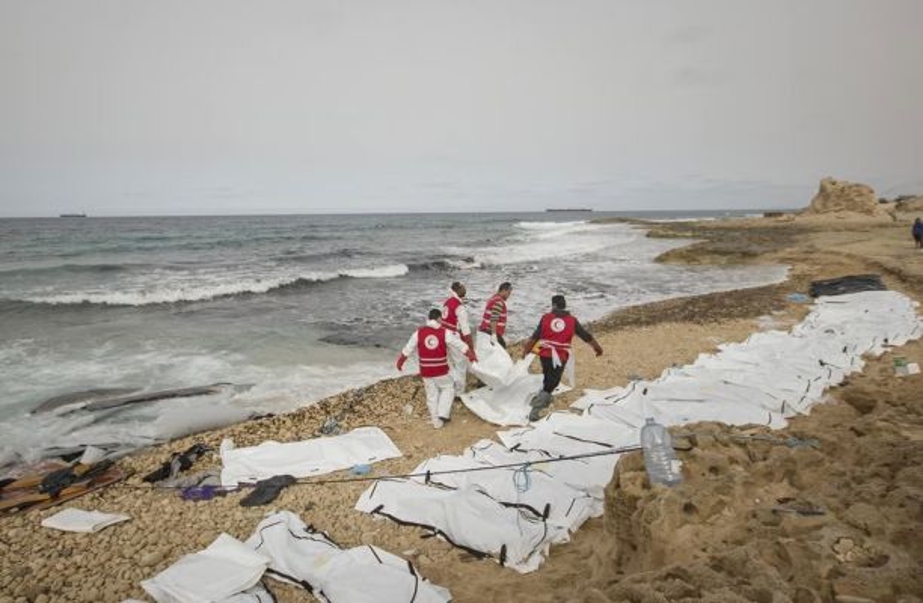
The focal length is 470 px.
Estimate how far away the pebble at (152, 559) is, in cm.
426.2
